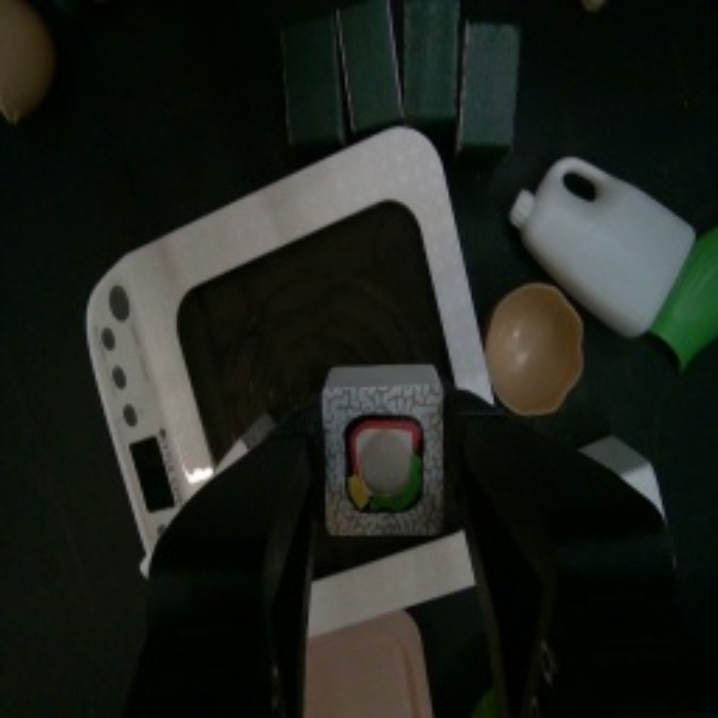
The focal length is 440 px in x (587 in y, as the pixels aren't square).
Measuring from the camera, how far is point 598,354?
20.2cm

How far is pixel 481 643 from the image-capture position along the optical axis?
22.0cm

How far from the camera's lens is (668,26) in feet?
0.62

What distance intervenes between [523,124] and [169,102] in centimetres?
16.3

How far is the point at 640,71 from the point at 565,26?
1.42 inches

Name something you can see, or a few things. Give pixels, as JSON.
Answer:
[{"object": "stove", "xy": [248, 315]}, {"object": "beige bowl", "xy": [534, 340]}]

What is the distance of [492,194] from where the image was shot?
199mm

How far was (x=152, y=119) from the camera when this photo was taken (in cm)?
20.7

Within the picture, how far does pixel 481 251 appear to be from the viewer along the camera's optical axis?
201mm

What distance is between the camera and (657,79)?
0.19 metres

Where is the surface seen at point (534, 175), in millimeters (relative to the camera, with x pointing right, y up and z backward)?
(78, 61, -197)

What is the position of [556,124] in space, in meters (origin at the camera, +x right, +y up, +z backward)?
(0.087, 0.077, -0.194)

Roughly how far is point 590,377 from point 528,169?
0.08 meters

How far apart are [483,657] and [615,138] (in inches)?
7.67

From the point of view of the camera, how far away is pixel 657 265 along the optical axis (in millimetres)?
175
